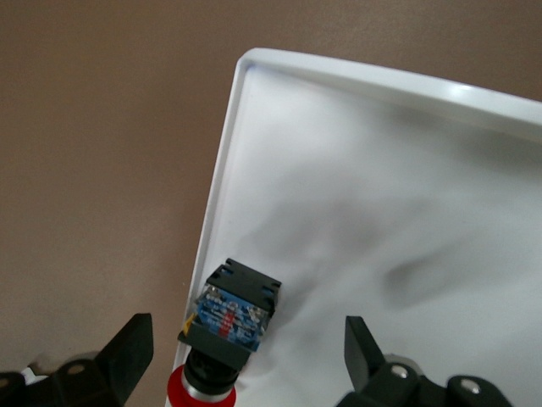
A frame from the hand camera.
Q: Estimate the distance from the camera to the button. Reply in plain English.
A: Its depth is about 15.6 centimeters.
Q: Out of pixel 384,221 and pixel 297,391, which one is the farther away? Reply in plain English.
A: The more distant is pixel 297,391.
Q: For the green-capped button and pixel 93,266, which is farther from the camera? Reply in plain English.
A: No green-capped button in view, so I can't say.
